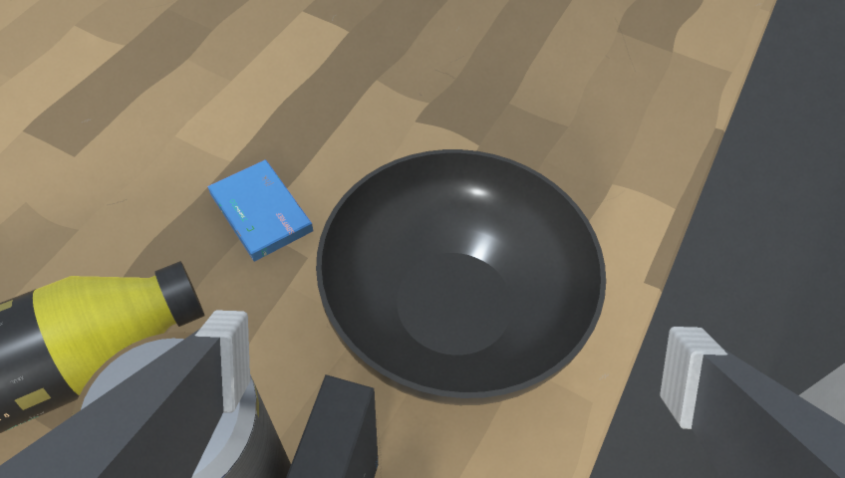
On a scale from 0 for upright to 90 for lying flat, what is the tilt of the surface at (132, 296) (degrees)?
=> about 64°
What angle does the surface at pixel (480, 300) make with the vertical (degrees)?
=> about 90°
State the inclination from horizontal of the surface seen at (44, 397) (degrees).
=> about 79°
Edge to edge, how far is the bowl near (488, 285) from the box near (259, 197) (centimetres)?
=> about 3.2cm
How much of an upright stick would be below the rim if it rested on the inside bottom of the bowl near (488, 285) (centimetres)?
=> about 4.4cm
